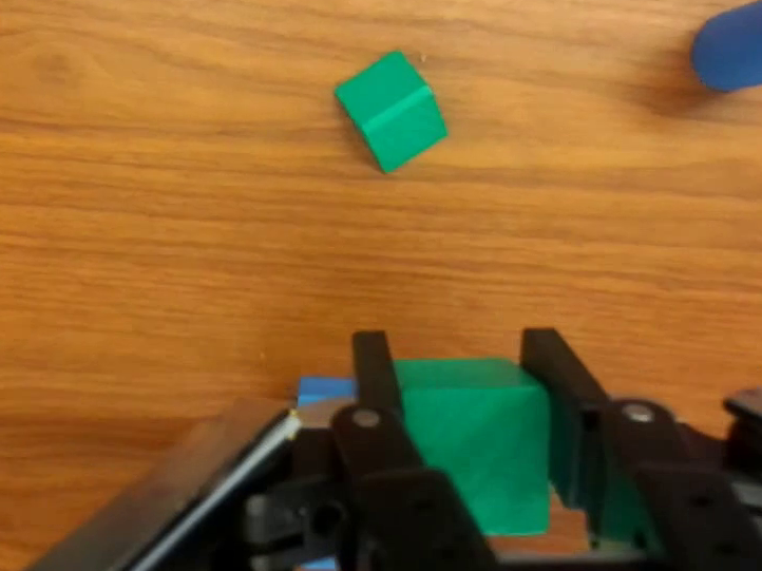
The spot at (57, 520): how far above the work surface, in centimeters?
0.0
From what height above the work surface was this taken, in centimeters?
31.7
